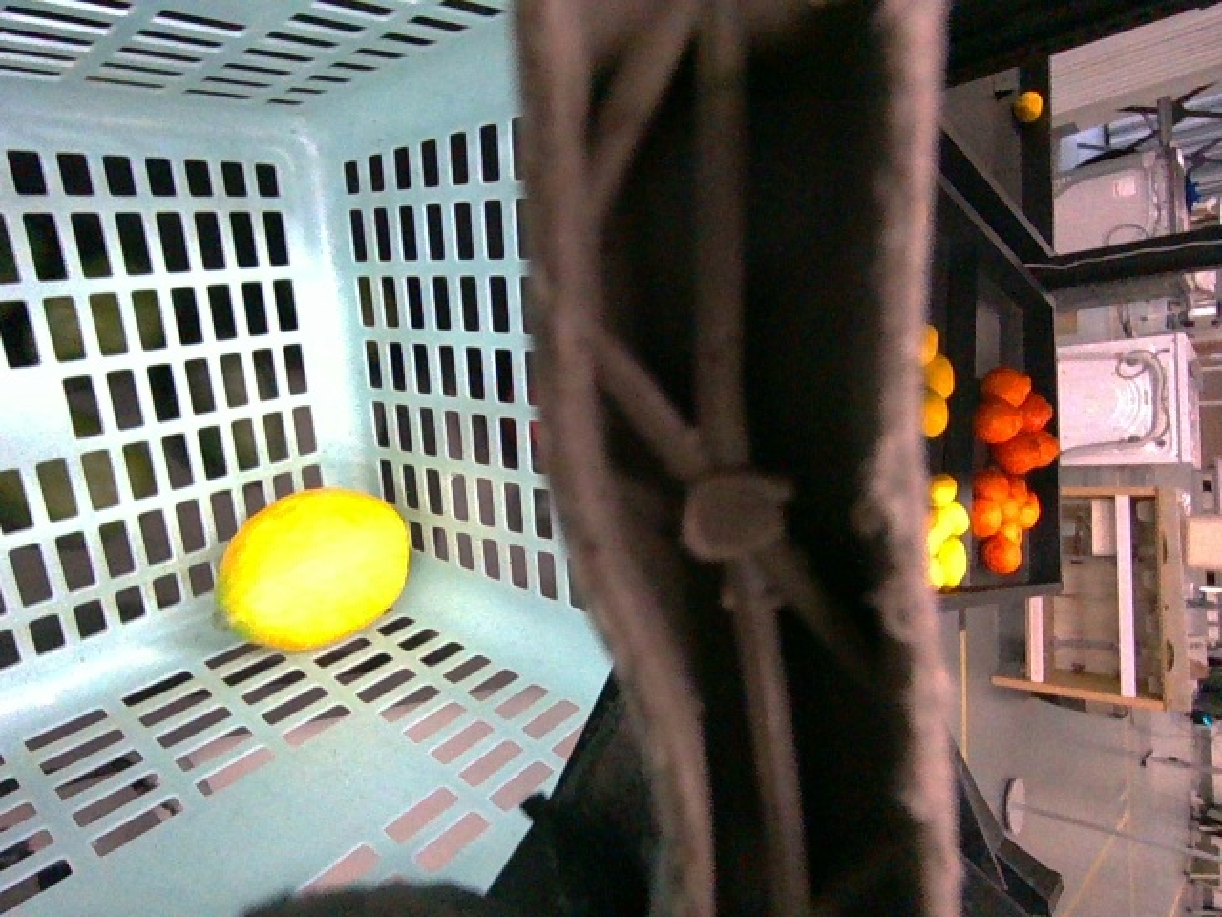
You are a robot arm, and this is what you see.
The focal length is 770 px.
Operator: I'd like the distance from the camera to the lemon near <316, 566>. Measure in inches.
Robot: 11.8 inches.
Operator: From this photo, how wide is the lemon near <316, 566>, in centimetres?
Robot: 7.5 centimetres.
